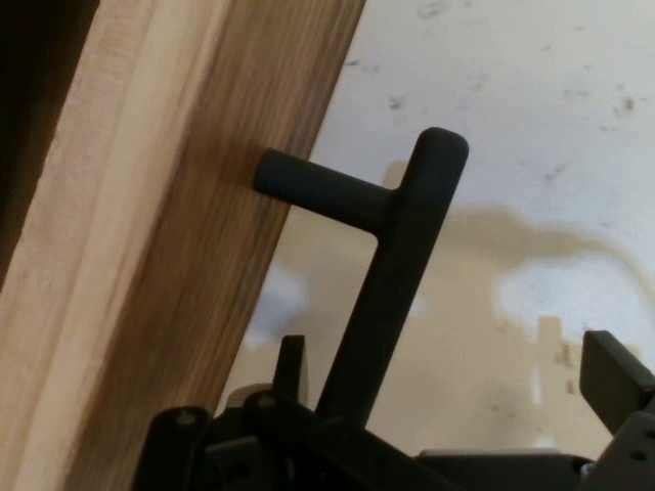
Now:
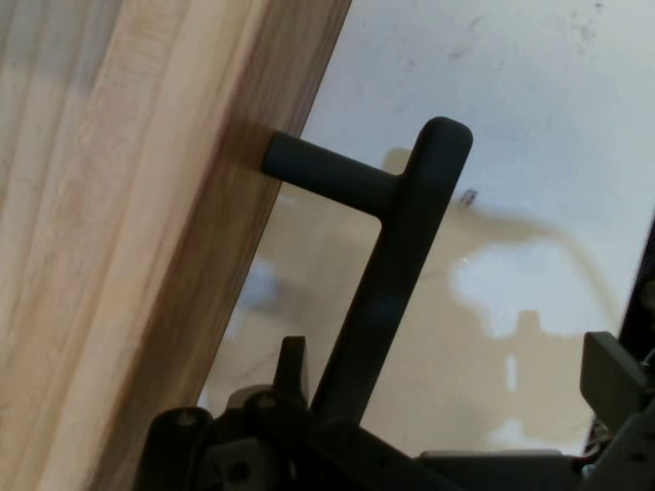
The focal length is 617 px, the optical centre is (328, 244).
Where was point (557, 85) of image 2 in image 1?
out of view
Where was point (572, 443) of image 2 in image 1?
out of view
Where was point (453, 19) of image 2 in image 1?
out of view
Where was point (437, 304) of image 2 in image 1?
out of view
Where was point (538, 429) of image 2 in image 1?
out of view
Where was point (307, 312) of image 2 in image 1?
out of view
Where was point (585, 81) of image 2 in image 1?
out of view
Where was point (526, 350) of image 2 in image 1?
out of view
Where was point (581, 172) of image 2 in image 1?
out of view
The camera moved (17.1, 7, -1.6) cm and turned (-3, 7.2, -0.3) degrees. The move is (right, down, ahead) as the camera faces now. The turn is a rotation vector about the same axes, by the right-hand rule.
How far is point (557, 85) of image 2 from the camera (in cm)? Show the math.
In image 1: out of view, so can't triangulate
Depth ≈ 24.4 cm
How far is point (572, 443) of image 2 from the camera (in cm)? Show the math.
In image 1: out of view, so can't triangulate
Depth ≈ 24.7 cm
